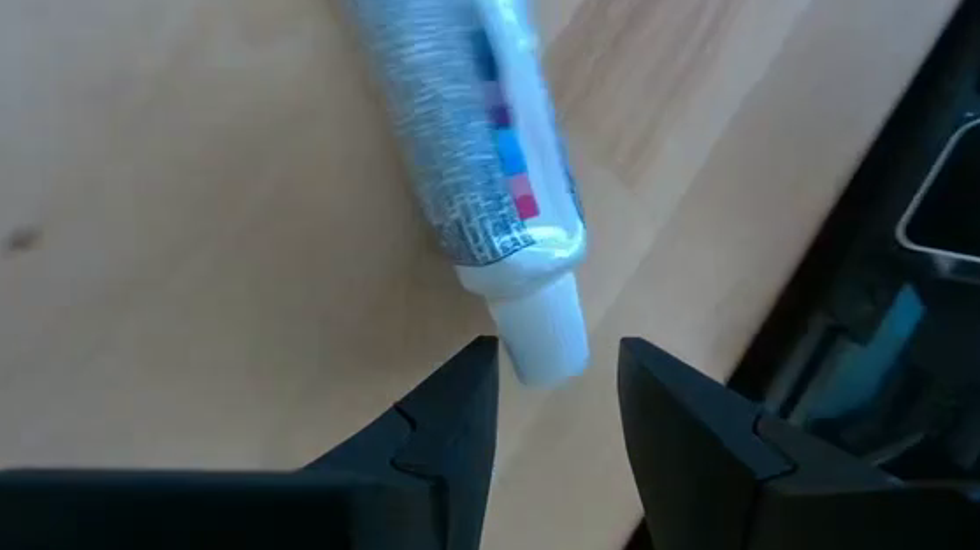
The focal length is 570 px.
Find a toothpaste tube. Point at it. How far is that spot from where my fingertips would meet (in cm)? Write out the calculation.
Where the fingertips would meet: at (556, 361), depth ≈ 11.0 cm
Toothpaste tube: at (464, 116), depth ≈ 9.5 cm
Forward = object depth − fingertip depth = 9.5 − 11.0 = -1.5 cm
Right of the fingertips ≈ -1.7 cm
Down from the fingertips ≈ -4.3 cm
Distance = √(forward² + right² + down²) = √((-1.5)² + (-1.7)² + (-4.3)²) = 4.9 cm
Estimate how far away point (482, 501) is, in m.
0.087
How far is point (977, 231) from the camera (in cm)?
14.7
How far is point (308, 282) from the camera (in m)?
0.102
